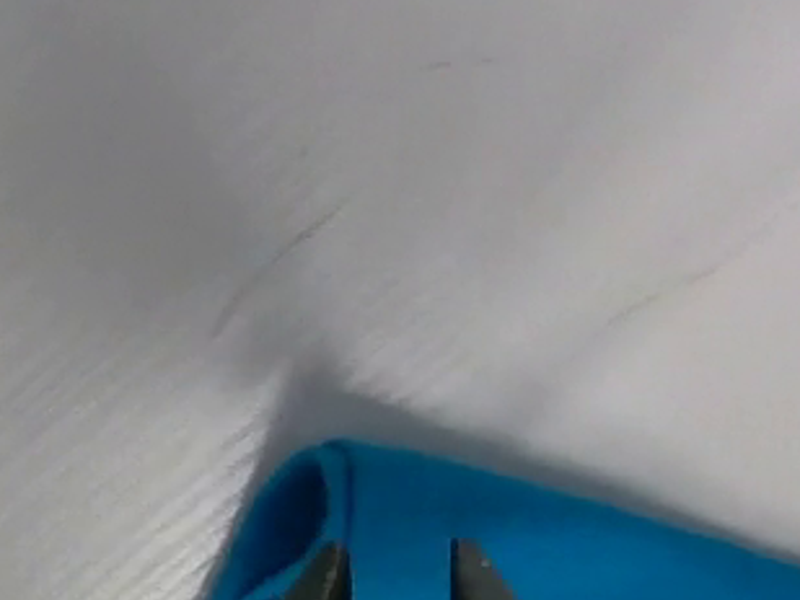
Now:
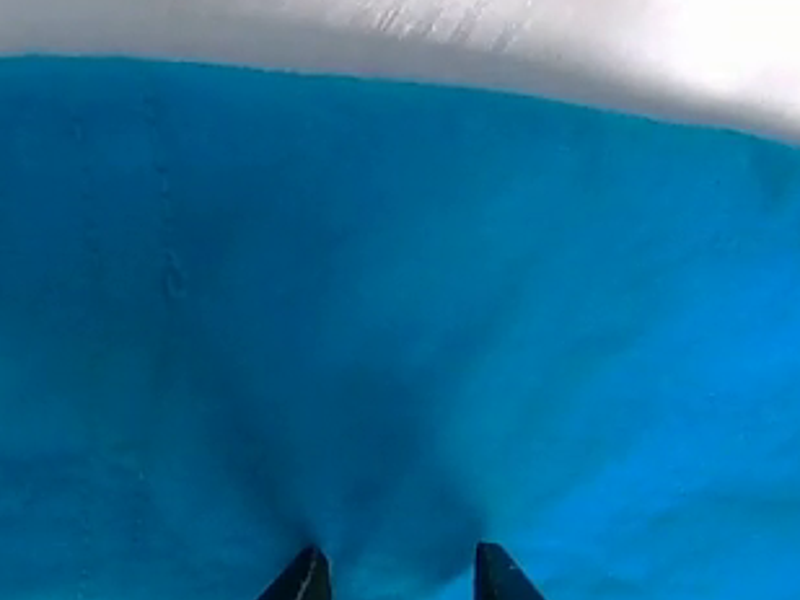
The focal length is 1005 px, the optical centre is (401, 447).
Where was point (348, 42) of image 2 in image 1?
[567, 469]
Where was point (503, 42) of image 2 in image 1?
[645, 482]
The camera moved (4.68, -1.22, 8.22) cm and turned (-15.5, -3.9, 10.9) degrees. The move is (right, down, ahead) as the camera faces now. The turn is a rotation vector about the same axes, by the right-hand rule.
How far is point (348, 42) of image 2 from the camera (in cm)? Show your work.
Match in image 1: (567, 469)
Lens distortion: small
With the camera's turn undone = (567, 469) rotated by (15.5, 3.9, -10.9) degrees = (620, 151)
Disparity in x = 620 - 348 = 272 px
Pixels from centre = 620 - 401 = 219 px
Depth = (focal length · move right - pixels from centre · move ahead) / disparity = (1005 · 4.68 - 219 · 8.22) / 272 = (4703.4 - 1800.18) / 272 = 2903.22 / 272 = 10.7 cm
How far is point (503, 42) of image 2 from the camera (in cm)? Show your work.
Match in image 1: (645, 482)
Lens distortion: small
With the camera's turn undone = (645, 482) rotated by (15.5, 3.9, -10.9) degrees = (704, 148)
Disparity in x = 704 - 503 = 201 px
Pixels from centre = 704 - 401 = 303 px
Depth = (focal length · move right - pixels from centre · move ahead) / disparity = (1005 · 4.68 - 303 · 8.22) / 201 = (4703.4 - 2490.66) / 201 = 2212.74 / 201 = 11.0 cm
